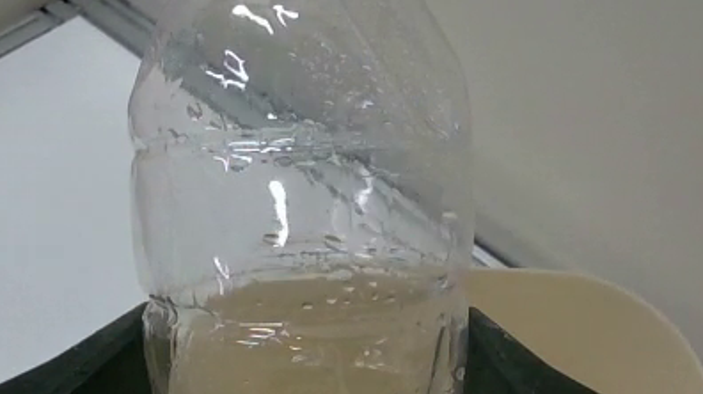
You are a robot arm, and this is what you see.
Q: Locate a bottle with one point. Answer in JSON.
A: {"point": [302, 149]}
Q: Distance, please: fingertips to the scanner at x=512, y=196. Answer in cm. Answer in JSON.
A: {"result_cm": null}
